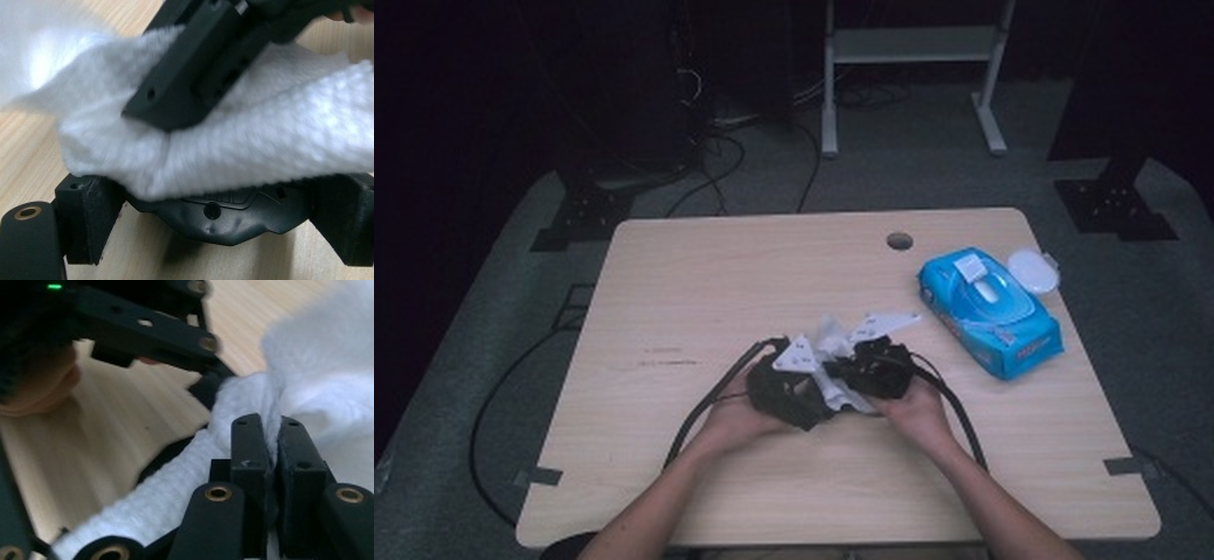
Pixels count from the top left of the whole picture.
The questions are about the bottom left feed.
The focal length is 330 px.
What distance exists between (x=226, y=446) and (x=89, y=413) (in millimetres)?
119

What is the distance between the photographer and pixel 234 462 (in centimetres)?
7.4

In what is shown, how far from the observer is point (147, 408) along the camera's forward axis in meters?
0.19

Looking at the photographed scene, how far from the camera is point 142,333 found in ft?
0.37

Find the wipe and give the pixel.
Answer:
(365, 387)

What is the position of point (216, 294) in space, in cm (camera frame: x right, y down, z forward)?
(2.2, -9.3, 24.1)

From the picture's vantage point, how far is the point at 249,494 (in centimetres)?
7.2

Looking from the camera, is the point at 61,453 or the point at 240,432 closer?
the point at 240,432

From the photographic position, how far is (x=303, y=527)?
7.1cm

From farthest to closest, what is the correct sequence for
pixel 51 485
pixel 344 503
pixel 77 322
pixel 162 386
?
pixel 162 386, pixel 51 485, pixel 77 322, pixel 344 503

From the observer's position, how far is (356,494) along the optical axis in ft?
0.21

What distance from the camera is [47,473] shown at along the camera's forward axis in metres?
0.18

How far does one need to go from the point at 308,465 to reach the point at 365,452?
0.237ft

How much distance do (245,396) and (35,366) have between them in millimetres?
87

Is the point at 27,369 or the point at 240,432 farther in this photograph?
the point at 27,369

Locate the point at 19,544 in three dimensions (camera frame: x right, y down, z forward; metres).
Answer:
(-0.044, 0.033, 0.093)

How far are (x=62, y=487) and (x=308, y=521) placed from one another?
13.4 cm

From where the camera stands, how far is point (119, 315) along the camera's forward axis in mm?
112
